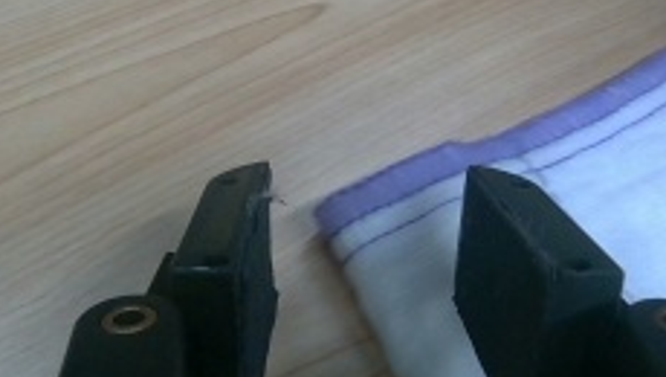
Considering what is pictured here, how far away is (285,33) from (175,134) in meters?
0.037

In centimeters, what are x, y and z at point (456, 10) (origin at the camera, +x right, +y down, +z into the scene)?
(3.0, -4.4, 15.8)

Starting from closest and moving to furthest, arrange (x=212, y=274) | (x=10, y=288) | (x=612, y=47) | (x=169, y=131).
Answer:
(x=212, y=274)
(x=10, y=288)
(x=169, y=131)
(x=612, y=47)

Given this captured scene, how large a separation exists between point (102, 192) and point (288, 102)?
0.043m

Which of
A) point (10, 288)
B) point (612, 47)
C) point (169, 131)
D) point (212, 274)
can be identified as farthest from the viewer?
point (612, 47)

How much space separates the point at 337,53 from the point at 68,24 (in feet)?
0.201

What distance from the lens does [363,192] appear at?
12.6 centimetres

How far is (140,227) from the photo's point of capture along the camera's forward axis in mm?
119

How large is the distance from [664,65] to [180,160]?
0.114 metres

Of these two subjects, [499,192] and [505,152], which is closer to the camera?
[499,192]

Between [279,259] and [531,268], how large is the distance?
0.055 m

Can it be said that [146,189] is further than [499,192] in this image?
Yes

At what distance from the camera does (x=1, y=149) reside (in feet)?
0.403

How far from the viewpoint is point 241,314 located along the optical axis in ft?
0.245

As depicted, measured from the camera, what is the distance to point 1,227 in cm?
11.5

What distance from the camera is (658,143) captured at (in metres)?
0.139

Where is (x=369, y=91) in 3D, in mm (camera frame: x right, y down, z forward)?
(8, -22, 142)

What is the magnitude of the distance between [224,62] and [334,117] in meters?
0.028

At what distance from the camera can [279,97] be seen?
138mm

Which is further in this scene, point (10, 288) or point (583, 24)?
point (583, 24)

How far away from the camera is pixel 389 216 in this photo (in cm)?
12.2

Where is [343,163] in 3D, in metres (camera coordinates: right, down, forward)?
(0.002, -0.005, 0.132)

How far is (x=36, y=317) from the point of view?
10.8 centimetres
